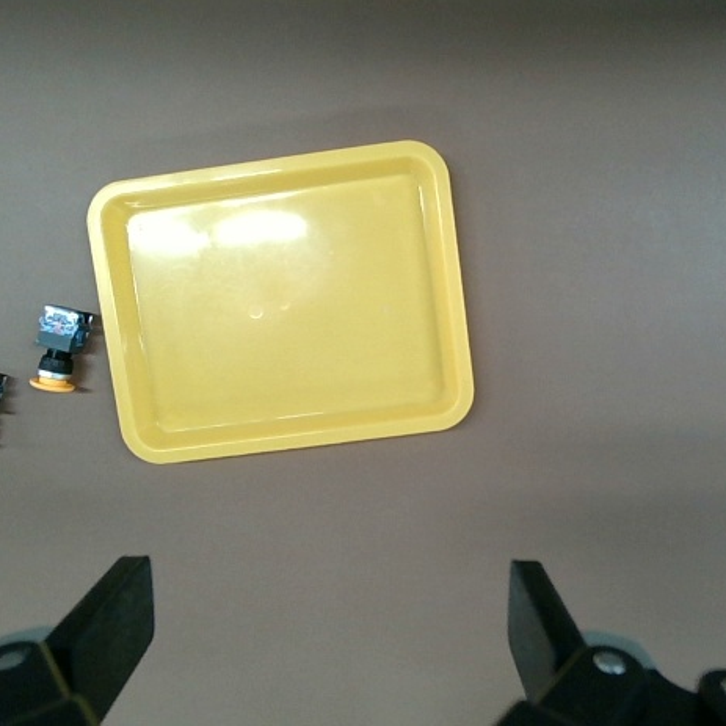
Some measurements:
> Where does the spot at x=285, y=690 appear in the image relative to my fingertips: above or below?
below
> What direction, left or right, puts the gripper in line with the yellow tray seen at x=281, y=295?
left
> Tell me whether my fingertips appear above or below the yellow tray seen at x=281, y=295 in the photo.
below
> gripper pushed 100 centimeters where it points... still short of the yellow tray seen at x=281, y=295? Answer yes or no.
no
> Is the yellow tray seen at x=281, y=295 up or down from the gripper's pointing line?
up
